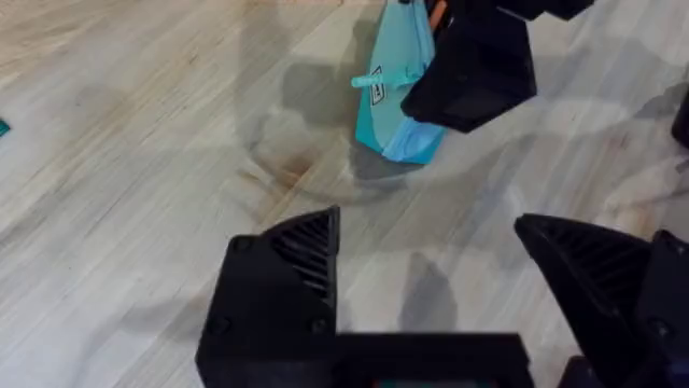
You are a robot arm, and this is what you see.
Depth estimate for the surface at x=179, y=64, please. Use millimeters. 358 mm.
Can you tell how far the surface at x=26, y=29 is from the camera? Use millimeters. 337 mm.
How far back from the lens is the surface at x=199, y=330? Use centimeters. 28.6 cm.
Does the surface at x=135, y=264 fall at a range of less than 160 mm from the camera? No.
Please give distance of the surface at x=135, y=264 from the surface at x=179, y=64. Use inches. 7.2 in.
